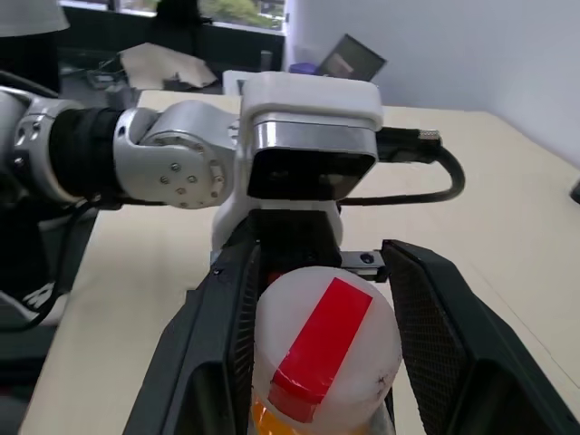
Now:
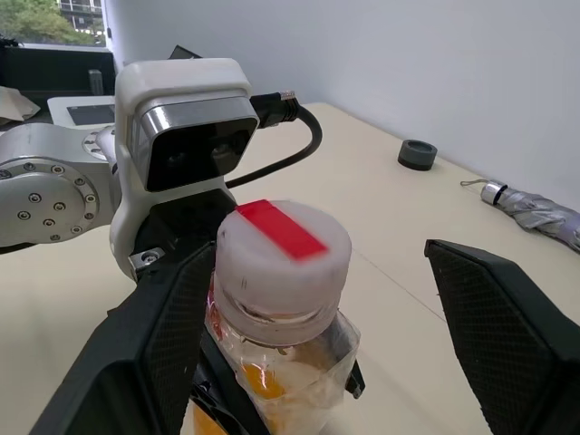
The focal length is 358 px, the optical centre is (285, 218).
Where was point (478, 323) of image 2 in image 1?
on the gripper
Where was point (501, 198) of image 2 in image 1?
out of view
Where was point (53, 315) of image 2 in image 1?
[172, 263]
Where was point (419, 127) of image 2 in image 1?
out of view
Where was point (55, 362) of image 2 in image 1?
[162, 304]
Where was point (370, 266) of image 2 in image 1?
hidden
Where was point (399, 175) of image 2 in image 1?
[565, 215]
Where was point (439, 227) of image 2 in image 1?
out of view
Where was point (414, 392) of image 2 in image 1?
out of view
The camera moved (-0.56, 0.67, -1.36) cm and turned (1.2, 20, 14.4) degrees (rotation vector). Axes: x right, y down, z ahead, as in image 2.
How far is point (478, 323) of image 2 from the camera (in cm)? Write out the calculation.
In image 1: it moves with the camera, so can't triangulate
Depth by eye ≈ 7.7 cm
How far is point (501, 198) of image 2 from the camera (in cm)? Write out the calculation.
In image 1: out of view, so can't triangulate
Depth by eye ≈ 54.8 cm
